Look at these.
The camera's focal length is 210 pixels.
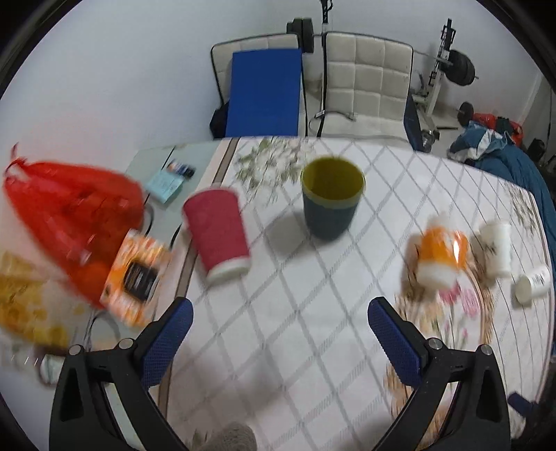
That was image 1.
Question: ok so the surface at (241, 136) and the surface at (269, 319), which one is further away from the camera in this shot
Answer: the surface at (241, 136)

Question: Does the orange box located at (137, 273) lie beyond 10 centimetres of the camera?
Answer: yes

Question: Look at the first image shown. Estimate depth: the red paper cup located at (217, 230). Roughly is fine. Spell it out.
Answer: twenty-five centimetres

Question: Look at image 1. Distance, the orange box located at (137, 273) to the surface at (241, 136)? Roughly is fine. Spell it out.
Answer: sixty-seven centimetres

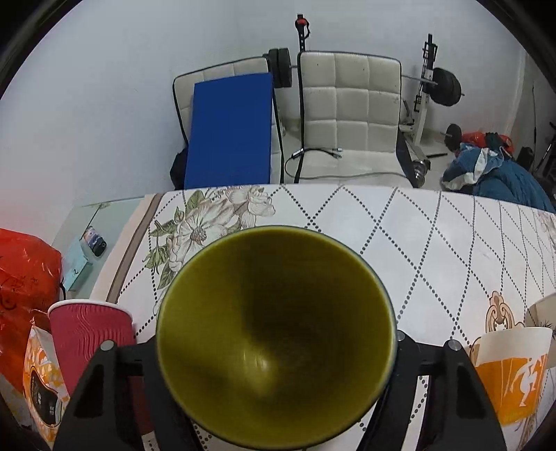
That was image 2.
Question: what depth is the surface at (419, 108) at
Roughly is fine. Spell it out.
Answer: one hundred twenty-four centimetres

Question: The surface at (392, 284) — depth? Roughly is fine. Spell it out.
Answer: sixteen centimetres

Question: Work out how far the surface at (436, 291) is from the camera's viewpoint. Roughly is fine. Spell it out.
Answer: fifteen centimetres

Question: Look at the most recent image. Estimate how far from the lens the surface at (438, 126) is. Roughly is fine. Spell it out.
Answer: one hundred fifty centimetres

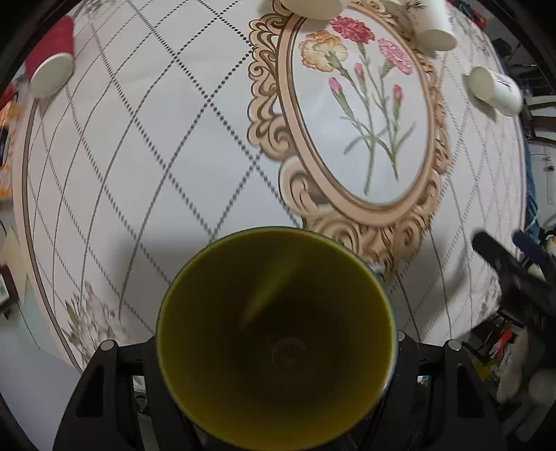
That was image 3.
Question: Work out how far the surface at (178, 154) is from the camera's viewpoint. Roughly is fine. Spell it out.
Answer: fifteen centimetres

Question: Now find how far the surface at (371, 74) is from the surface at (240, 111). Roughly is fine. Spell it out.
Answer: thirteen centimetres

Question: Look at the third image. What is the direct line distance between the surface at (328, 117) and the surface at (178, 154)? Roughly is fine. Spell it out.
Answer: twelve centimetres

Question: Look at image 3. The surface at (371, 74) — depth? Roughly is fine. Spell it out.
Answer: fifteen centimetres

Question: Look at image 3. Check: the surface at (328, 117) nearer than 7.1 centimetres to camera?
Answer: no

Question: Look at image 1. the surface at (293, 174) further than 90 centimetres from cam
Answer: no

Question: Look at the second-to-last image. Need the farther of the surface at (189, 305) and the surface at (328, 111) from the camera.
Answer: the surface at (328, 111)

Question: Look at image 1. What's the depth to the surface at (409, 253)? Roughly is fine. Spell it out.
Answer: twenty-seven centimetres

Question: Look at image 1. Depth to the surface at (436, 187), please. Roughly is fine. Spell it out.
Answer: thirty-one centimetres

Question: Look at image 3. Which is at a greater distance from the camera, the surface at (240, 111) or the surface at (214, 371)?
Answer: the surface at (240, 111)

